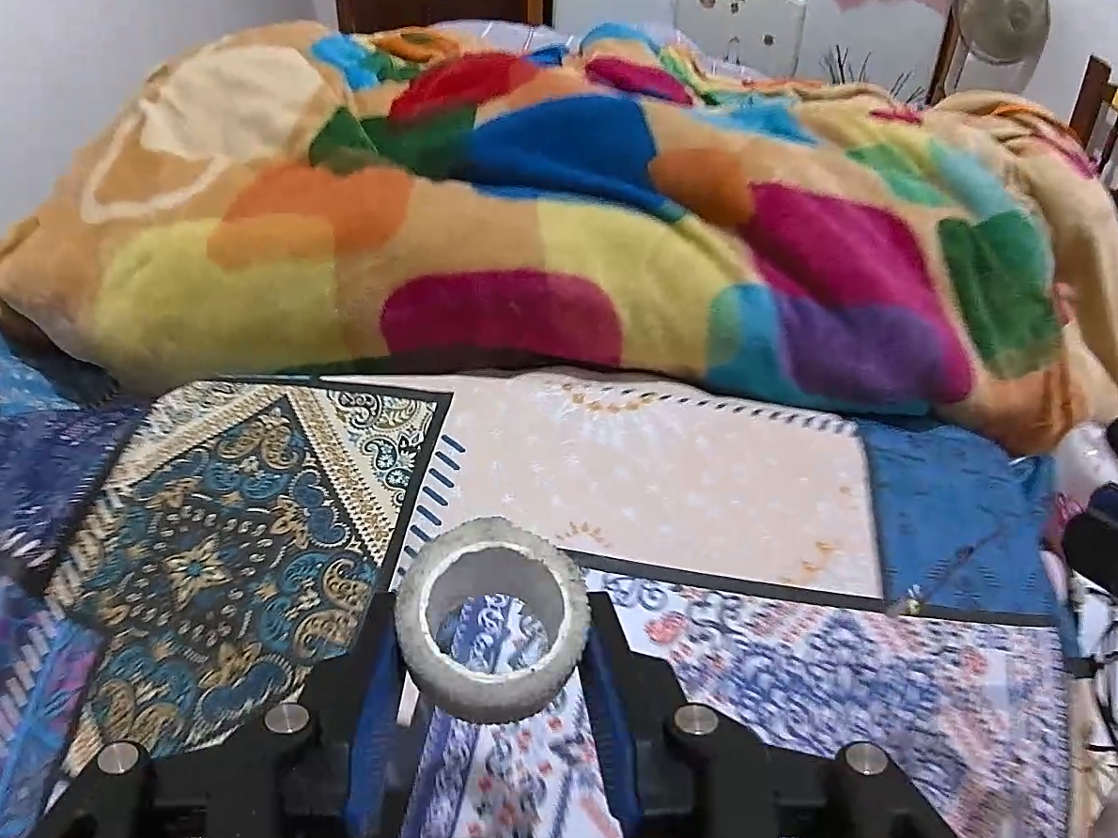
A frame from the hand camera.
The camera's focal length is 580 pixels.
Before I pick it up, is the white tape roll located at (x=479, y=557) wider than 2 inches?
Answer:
no
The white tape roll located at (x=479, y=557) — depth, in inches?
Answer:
about 4.4 inches
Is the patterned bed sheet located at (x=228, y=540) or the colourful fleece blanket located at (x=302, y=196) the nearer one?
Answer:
the patterned bed sheet
